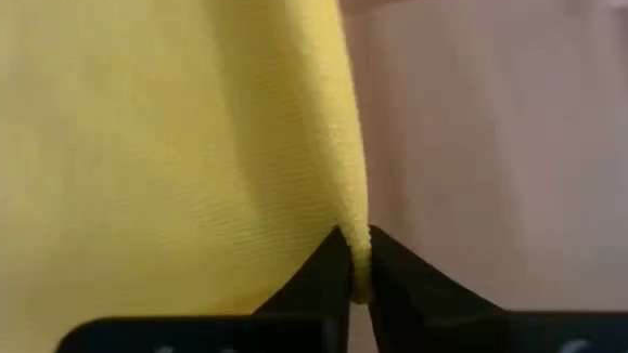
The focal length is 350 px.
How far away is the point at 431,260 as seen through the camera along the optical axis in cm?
10.9

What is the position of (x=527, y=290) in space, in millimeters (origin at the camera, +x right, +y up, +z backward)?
(67, -36, -107)

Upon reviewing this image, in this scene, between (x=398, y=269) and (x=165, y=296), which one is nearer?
(x=398, y=269)

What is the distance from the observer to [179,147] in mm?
116

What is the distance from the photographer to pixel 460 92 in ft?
0.356

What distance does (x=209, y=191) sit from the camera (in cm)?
11.5

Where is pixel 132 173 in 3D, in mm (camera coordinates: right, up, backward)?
(-59, 1, -117)

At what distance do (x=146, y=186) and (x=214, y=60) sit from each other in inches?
1.84

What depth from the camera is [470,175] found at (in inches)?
4.26

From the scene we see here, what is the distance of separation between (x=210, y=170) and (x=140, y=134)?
2.6cm

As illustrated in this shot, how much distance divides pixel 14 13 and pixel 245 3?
76mm

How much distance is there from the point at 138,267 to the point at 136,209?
1.9 cm

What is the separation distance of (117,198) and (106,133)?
0.022 metres

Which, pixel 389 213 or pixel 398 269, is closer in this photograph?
pixel 398 269

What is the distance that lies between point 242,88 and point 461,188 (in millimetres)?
77

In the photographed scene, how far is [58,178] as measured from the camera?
12.0 cm

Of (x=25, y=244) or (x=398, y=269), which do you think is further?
(x=25, y=244)

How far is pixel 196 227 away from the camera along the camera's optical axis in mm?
115

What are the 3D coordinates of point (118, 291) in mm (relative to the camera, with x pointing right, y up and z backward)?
(-64, -38, -116)

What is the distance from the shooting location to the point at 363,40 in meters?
0.110

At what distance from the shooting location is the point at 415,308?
0.060 m
